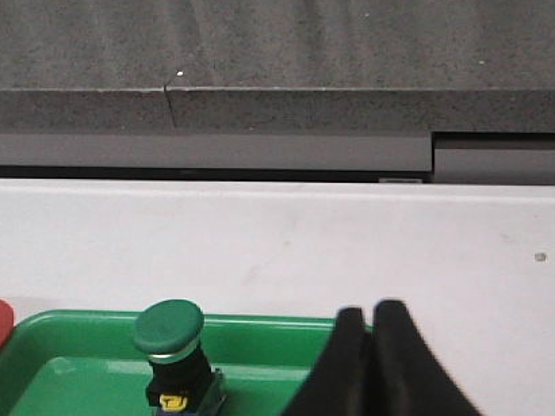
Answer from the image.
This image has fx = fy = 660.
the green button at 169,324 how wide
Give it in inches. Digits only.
1.4

